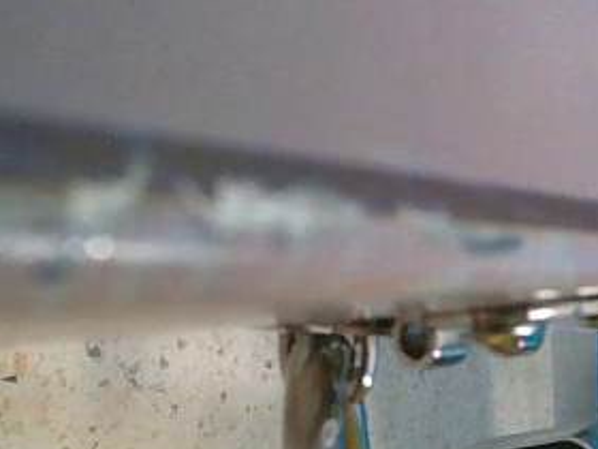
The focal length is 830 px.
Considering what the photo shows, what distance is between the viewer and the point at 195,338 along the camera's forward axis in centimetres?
18.9

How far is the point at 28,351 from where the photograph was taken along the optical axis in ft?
0.485

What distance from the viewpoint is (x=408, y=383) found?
298mm

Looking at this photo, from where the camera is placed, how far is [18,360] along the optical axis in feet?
0.479

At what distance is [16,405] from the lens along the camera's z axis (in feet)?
0.475

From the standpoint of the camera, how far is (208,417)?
0.627 feet

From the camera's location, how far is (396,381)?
0.945 ft
